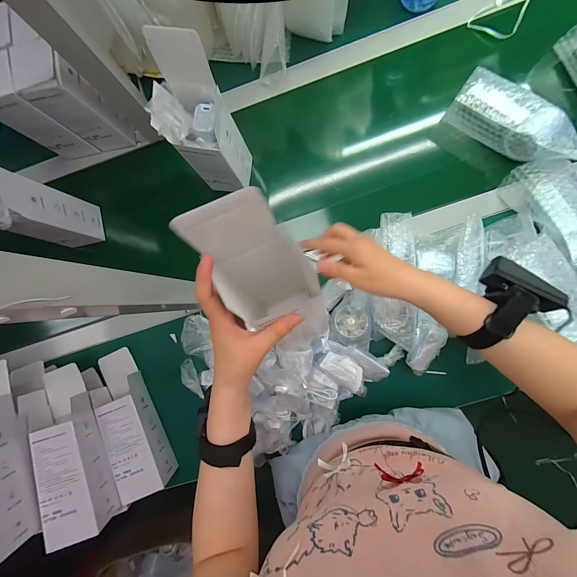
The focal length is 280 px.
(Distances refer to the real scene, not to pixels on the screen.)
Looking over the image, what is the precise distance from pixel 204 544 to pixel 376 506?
201mm

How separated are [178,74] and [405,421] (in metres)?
0.56

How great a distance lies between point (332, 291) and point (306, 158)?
2.429 feet

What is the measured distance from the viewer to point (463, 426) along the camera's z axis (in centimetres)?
41.4

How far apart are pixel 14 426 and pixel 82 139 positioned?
484 mm

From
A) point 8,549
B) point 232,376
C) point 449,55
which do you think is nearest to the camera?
point 232,376

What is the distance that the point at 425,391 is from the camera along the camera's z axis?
1.695 feet

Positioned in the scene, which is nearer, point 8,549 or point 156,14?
point 8,549

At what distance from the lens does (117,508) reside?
44.5 centimetres

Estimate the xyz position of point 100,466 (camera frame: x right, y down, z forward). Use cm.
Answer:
(-29.2, 27.6, 43.9)

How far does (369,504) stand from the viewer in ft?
0.69

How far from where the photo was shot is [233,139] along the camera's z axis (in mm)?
428

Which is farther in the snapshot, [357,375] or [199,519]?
[357,375]

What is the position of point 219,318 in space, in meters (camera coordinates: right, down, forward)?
(-0.062, 0.027, 0.255)

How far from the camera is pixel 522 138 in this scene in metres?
0.45

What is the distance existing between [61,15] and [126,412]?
0.54m

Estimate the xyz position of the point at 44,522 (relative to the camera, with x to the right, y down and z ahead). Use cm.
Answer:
(-33.6, 32.2, 38.9)

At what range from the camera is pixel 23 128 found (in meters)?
0.46

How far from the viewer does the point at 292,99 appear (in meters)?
0.65

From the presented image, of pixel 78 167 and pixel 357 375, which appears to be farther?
pixel 78 167

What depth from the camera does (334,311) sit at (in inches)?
18.10

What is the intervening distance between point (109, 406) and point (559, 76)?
98.9 centimetres

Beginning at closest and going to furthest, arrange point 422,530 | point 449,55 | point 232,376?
point 422,530, point 232,376, point 449,55
